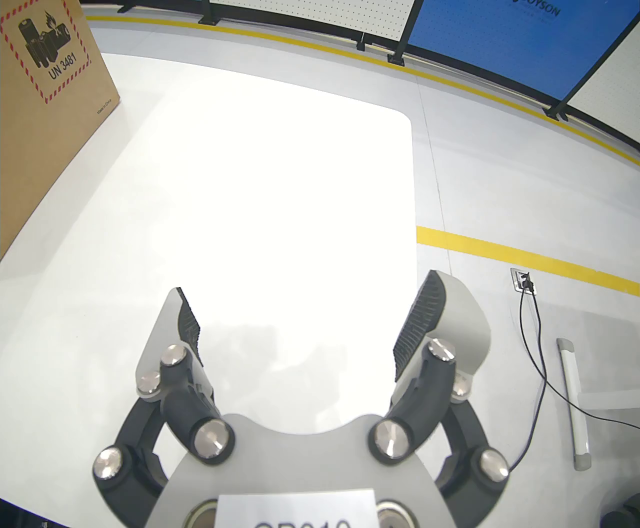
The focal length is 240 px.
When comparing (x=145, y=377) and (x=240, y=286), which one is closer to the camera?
(x=145, y=377)

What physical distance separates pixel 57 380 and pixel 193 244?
16.2 cm

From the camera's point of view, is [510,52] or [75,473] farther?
[510,52]

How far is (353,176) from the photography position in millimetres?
328

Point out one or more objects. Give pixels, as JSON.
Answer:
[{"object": "cable", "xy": [540, 351]}, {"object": "box", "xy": [45, 99]}]

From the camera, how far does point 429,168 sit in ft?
4.381

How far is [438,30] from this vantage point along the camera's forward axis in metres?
1.648

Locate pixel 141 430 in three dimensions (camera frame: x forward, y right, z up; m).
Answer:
(0.072, -0.051, -0.050)

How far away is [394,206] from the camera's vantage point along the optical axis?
315mm

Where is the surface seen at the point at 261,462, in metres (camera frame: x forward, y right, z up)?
(0.054, -0.011, -0.044)

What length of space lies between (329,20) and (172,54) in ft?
3.880

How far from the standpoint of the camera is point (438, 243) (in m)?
1.099

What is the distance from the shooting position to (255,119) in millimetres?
351

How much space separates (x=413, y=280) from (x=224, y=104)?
37.3 centimetres

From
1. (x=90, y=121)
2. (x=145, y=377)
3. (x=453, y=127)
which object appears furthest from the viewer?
(x=453, y=127)

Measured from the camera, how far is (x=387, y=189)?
0.326 meters

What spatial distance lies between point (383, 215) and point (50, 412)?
378 millimetres

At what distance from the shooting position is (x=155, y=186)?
283 mm
